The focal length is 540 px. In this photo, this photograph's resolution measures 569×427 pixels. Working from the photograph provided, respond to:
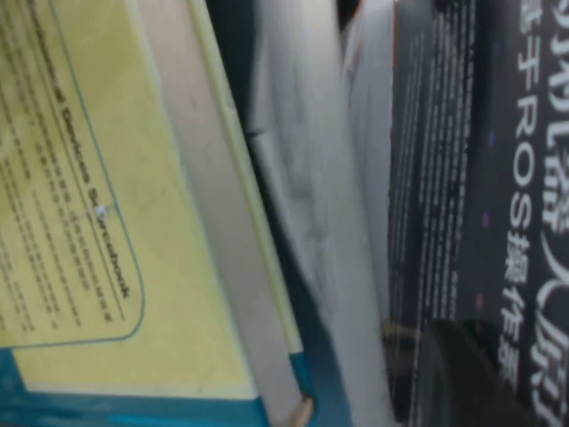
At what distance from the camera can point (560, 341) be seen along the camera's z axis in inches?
2.93

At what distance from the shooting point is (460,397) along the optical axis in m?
0.078

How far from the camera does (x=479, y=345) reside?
9.8cm

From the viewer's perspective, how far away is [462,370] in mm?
86

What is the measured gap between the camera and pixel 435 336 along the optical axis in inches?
4.05

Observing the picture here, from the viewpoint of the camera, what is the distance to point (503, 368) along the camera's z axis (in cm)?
8.8

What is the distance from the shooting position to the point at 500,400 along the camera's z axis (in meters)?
0.077

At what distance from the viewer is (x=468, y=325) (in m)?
0.105

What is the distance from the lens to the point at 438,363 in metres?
0.095
